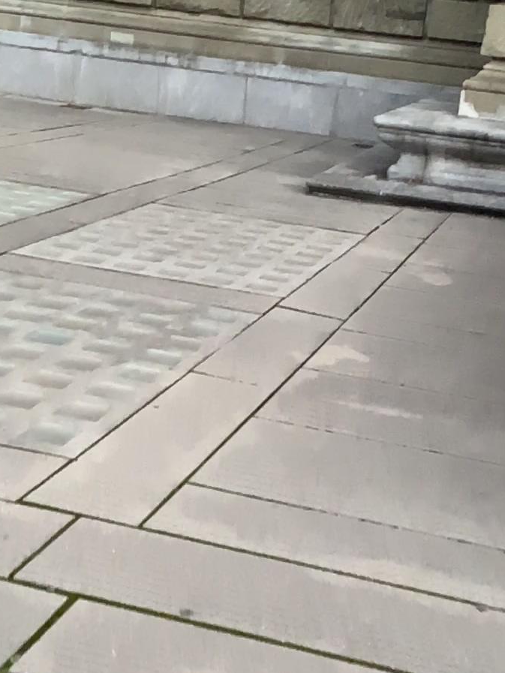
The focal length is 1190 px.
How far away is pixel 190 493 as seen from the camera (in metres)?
3.90

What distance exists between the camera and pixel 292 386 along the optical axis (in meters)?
4.97

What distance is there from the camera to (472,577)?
11.5 feet

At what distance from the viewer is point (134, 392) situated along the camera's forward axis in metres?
4.76

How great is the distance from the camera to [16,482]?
12.6 feet

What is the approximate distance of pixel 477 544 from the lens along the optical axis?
372 cm

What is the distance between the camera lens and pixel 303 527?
373 centimetres

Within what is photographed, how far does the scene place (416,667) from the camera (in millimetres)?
2997

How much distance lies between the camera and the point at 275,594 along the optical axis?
3.30 m
